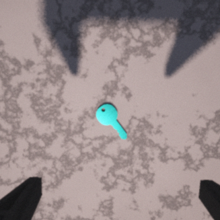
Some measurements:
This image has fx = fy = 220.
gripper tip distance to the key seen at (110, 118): 10.3 centimeters
